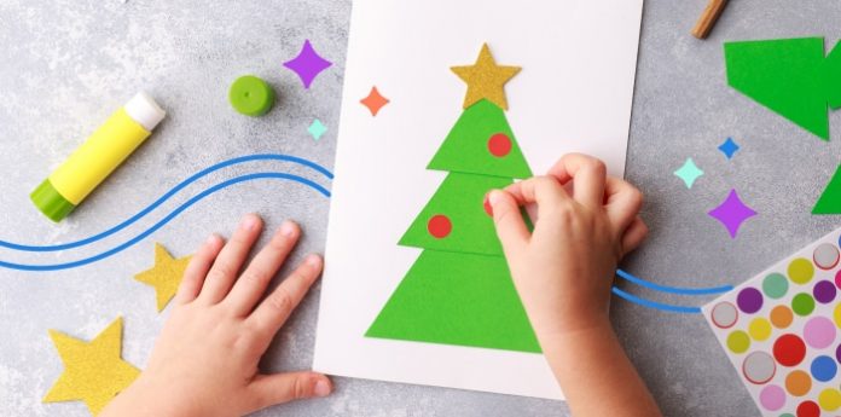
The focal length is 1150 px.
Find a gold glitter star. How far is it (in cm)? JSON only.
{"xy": [164, 274], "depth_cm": 71.9}
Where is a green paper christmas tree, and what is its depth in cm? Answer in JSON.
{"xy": [464, 233], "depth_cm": 70.4}
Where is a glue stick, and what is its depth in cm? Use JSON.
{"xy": [97, 157], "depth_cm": 70.6}
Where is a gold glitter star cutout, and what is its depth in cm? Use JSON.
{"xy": [91, 369], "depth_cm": 71.8}
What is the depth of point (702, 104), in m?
0.710
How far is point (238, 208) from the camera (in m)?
0.718
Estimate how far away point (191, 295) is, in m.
0.708
